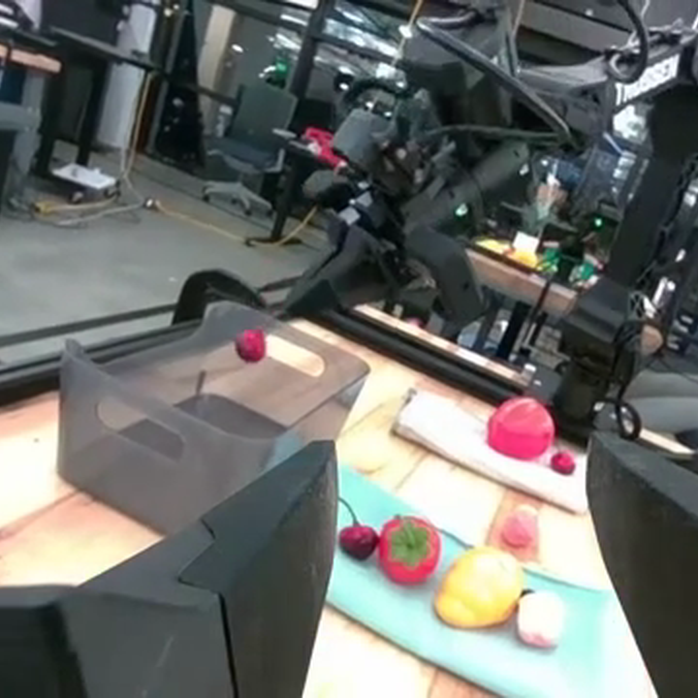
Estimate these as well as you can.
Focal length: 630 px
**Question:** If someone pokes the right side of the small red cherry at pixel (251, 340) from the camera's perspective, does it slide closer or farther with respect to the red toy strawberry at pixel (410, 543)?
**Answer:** Farther.

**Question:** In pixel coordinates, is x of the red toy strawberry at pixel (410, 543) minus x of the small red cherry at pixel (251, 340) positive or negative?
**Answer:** Positive.

